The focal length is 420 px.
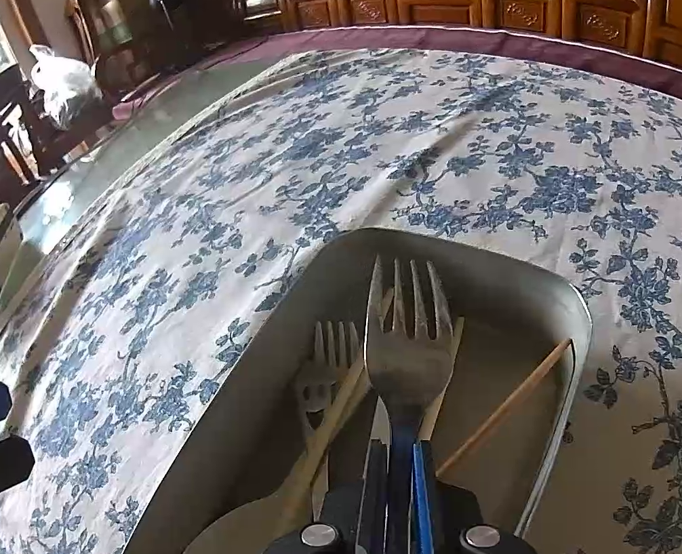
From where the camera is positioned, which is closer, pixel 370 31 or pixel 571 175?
pixel 571 175

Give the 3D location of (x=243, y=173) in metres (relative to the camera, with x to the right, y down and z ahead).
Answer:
(-0.093, -0.099, 0.381)

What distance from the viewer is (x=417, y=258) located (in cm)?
18.8

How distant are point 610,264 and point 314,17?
1425mm

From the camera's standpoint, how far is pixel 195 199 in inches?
14.62

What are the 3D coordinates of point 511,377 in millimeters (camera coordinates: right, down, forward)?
(80, 46, 181)

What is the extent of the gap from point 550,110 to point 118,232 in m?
0.44

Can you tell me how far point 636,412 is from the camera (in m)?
0.15

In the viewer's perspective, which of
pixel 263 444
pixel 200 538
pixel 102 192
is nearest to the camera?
pixel 200 538

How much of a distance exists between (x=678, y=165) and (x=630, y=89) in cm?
16.9

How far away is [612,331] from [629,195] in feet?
0.43

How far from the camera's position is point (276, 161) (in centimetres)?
37.7

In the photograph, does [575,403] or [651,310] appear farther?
[651,310]

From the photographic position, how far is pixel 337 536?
0.07 meters

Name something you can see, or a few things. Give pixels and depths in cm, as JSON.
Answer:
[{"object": "metal tray", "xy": [564, 301], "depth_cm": 15.0}, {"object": "steel fork", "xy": [409, 363], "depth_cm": 11.9}]

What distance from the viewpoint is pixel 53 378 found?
0.27m

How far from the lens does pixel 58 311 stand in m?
0.32

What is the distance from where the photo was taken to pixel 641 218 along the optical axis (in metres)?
0.23
